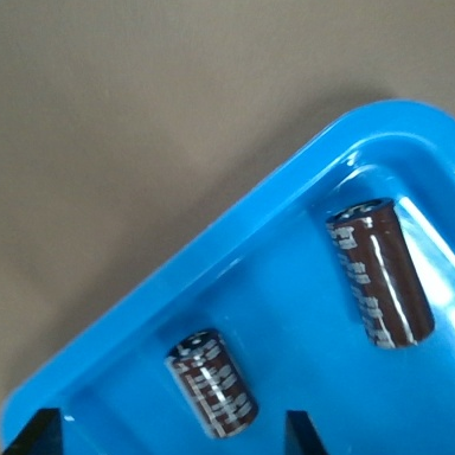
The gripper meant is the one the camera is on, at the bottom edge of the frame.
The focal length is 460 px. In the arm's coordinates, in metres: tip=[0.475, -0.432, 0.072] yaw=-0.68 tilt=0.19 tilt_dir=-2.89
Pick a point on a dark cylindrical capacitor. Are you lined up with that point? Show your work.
Dark cylindrical capacitor: at (365, 232)
Spot straight below the gripper: (192, 374)
Offset right in the picture: about 0.074 m
Offset up in the picture: about 0.066 m
Picture right, in the arm's axes = (cos(yaw), sin(yaw)) = (cos(-0.68), sin(-0.68)) = (0.778, -0.629)
Picture up, in the arm's axes = (-sin(yaw), cos(yaw)) = (0.629, 0.778)
Move = offset right * picture right + offset up * picture up = 0.074 * (0.778, -0.629) + 0.066 * (0.629, 0.778) = (0.099, 0.005) m
New position = tip + move = (0.475, -0.432) + (0.099, 0.005) = (0.574, -0.427) m
Length of the move = sqrt(0.099^2 + 0.005^2) = 0.099 m
Lined up (within 0.02 m)? 0.099 >= 0.02, so no
